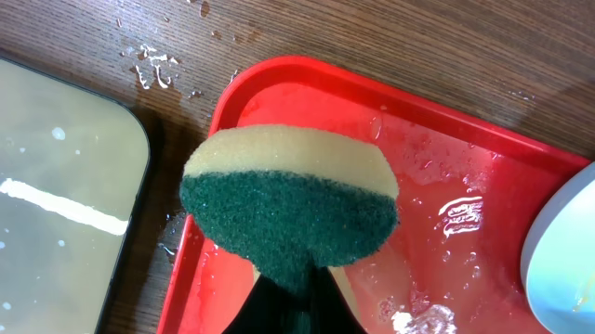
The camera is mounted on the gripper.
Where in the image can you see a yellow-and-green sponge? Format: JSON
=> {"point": [288, 195]}
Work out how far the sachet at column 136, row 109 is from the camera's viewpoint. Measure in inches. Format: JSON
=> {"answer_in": null}
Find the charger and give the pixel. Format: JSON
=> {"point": null}
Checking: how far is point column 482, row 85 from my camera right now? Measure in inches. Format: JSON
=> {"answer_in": 7.8}
